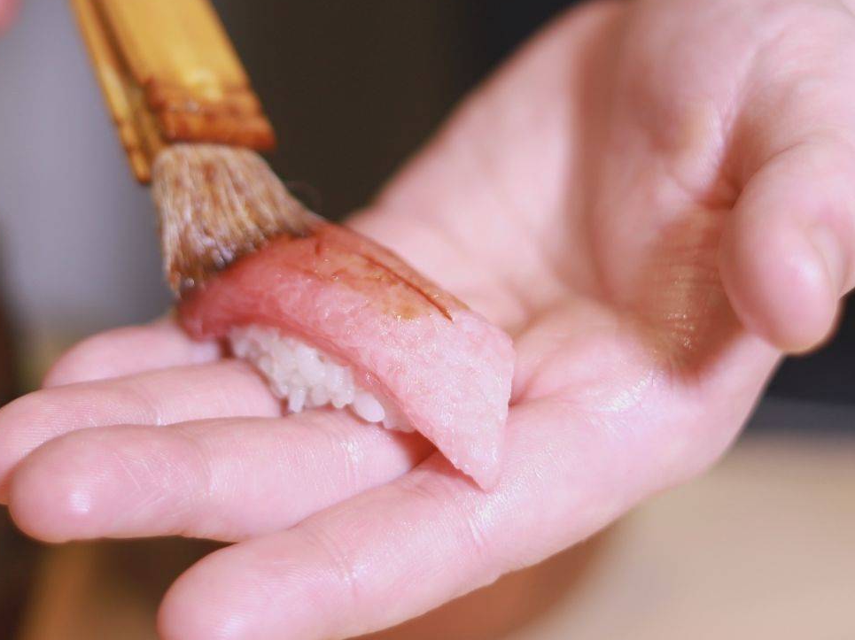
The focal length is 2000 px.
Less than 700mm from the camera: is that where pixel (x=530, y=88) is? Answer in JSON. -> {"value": true}
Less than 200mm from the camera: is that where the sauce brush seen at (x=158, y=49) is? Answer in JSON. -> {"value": false}
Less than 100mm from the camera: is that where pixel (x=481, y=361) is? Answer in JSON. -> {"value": false}
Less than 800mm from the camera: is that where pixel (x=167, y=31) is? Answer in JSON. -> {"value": true}
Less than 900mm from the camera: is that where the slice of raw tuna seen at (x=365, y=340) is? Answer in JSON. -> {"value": true}
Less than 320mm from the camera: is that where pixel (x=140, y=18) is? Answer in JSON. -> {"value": false}
